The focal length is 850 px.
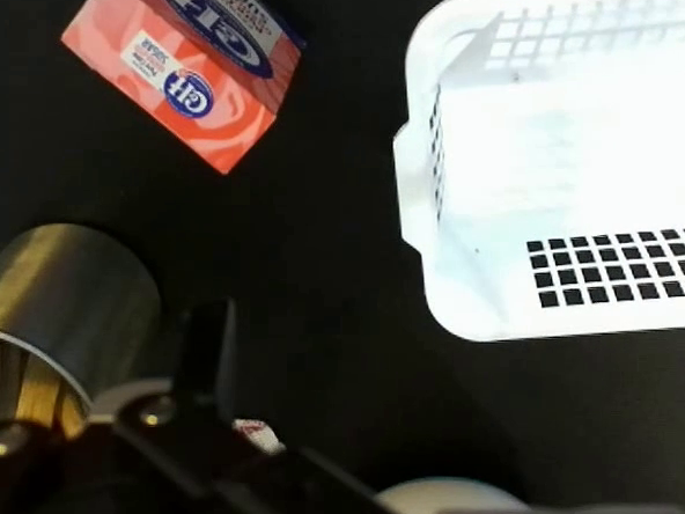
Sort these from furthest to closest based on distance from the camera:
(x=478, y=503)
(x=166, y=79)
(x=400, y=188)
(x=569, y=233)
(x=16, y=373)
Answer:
(x=478, y=503) → (x=569, y=233) → (x=16, y=373) → (x=400, y=188) → (x=166, y=79)

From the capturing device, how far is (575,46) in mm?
528

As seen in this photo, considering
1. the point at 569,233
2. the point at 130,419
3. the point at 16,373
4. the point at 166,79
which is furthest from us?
the point at 569,233

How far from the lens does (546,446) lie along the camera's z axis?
66.4 cm

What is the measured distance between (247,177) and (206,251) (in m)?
0.067

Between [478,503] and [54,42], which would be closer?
[54,42]

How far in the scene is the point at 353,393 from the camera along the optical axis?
655mm

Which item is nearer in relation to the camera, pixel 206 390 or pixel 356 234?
pixel 206 390

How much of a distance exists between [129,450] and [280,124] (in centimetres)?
46.6

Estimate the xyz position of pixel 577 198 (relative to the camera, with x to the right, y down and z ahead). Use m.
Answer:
(0.157, -0.039, 0.574)

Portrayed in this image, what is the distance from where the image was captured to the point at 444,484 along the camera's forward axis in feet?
2.186

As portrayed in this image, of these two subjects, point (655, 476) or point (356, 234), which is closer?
point (356, 234)

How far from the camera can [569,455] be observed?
2.188ft

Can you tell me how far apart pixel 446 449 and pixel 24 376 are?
1.084 feet

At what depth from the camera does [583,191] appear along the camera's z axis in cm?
57.2

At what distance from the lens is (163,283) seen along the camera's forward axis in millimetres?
623

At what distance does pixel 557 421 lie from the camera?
654 millimetres

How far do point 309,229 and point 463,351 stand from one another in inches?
5.80

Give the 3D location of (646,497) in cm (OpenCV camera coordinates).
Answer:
(23.7, 18.8, 67.7)

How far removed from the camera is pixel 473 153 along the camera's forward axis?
0.568 m

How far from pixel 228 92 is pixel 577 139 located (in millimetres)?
266

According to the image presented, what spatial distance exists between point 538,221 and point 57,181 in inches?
13.15

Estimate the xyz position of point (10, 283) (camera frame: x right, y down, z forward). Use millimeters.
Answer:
(-207, 16, 523)
